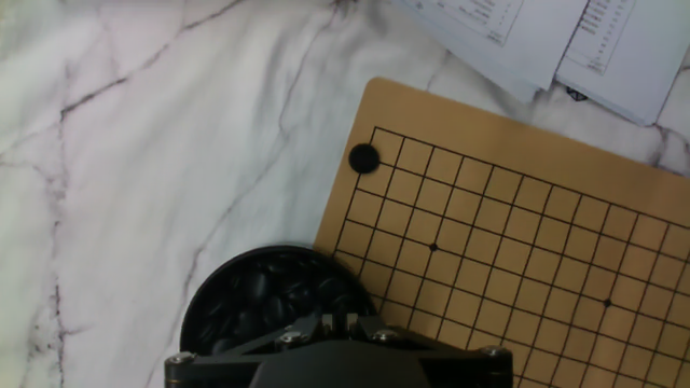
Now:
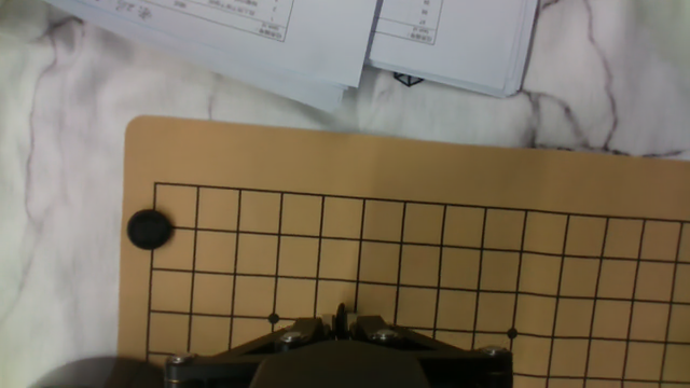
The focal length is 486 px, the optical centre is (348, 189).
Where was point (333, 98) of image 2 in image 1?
[529, 94]
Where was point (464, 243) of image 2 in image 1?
[588, 226]
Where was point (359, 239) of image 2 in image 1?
[511, 204]
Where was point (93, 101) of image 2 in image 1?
[349, 58]
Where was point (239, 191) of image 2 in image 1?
[433, 147]
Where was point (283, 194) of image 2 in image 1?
[464, 157]
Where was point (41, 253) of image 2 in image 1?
[281, 157]
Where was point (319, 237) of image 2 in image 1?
[482, 195]
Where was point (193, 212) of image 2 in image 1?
[396, 155]
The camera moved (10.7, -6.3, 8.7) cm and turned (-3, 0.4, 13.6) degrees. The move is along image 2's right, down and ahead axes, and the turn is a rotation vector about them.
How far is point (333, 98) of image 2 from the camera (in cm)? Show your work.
In image 1: (529, 94)
Lens distortion: small
Without the rotation = (529, 94) rotated by (3, -0.4, -13.6) degrees = (497, 28)
Disparity in x = 497 - 333 = 164 px
Pixels from centre = 497 - 348 = 149 px
Depth = (focal length * move right - pixels from centre * move ahead) / disparity = (486 * 10.7 - 149 * 8.7) / 164 = (5200.2 - 1296.3) / 164 = 3903.9 / 164 = 23.8 cm
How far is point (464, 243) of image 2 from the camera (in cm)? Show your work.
In image 1: (588, 226)
Lens distortion: small
Without the rotation = (588, 226) rotated by (3, -0.4, -13.6) degrees = (583, 144)
Disparity in x = 583 - 464 = 119 px
Pixels from centre = 583 - 348 = 235 px
Depth = (focal length * move right - pixels from centre * move ahead) / disparity = (486 * 10.7 - 235 * 8.7) / 119 = (5200.2 - 2044.5) / 119 = 3155.7 / 119 = 26.5 cm
